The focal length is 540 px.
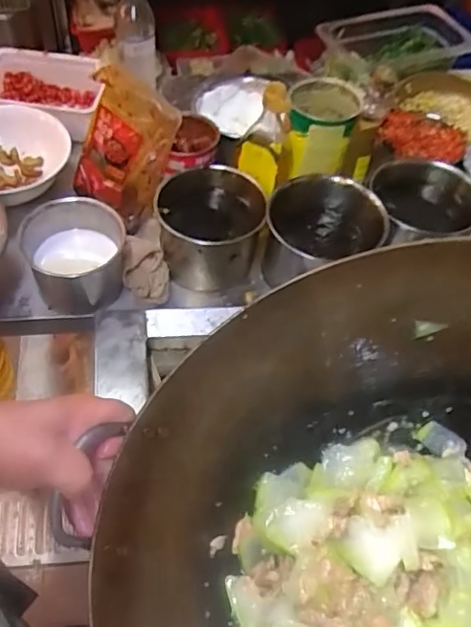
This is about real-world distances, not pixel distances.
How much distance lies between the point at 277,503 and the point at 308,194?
0.485 m

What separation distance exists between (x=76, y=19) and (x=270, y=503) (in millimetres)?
1919

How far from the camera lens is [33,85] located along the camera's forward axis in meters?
0.982

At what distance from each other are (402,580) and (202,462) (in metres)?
0.196

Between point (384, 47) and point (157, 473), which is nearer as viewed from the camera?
point (157, 473)

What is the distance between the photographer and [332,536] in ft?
1.462

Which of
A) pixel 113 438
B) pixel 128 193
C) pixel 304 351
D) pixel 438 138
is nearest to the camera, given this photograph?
pixel 113 438

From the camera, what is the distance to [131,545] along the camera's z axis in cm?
38.5

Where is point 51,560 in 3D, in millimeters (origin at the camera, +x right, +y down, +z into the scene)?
(-442, 594, 1181)

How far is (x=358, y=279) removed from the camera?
38.8 cm

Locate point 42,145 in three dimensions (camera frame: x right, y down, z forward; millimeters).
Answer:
(-315, -267, 883)

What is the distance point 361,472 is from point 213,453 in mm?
131

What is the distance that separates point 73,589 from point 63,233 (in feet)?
2.851

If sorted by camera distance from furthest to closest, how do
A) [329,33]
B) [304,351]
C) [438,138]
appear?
[329,33] > [438,138] > [304,351]

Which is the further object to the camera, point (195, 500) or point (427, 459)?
point (427, 459)

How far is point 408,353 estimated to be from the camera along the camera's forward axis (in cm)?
44.8

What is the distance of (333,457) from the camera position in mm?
470

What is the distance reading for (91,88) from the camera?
3.212 ft

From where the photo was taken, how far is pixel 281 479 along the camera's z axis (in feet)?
1.529

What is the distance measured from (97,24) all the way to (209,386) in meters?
1.861

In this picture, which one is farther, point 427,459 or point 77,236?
point 77,236

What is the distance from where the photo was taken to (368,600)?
1.395 feet

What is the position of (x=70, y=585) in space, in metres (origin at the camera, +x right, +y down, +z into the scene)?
(-0.389, 0.643, 1.157)
